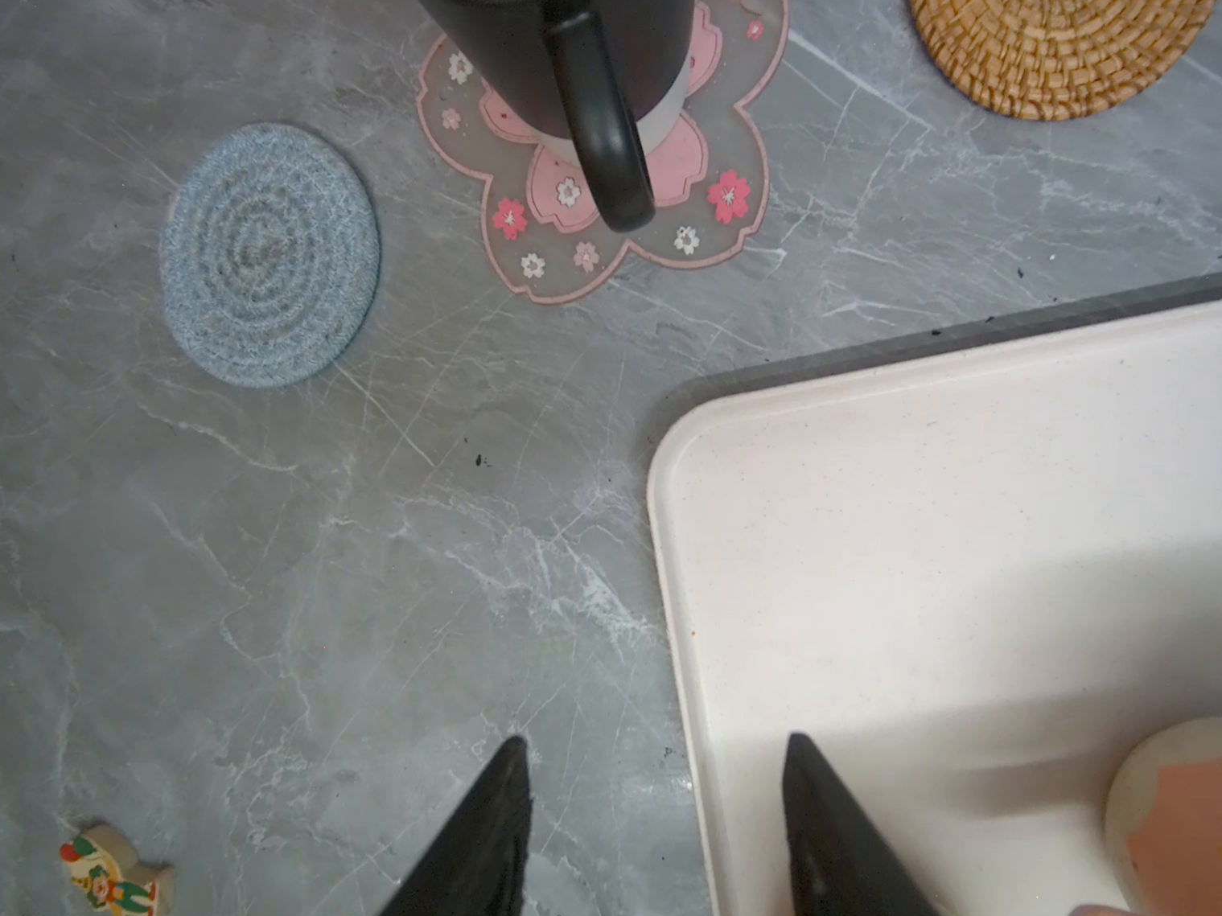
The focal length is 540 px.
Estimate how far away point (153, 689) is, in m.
0.258
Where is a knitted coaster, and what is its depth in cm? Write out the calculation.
Location: (270, 241)
Edge pixels: (224, 381), (316, 137)
Span in pixels = sqrt((316 - 224)^2 + (381 - 137)^2) = 261 px
True span ≈ 10.8 cm
Depth = focal length * true span / span in pixels = 540 * 10.8 / 261 = 22.3 cm
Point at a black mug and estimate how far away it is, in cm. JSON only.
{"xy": [576, 51], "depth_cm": 13.0}
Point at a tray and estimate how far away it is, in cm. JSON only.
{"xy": [994, 556], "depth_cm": 20.6}
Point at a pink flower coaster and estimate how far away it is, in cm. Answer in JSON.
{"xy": [555, 252], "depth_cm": 22.6}
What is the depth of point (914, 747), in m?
0.212
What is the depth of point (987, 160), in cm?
20.5
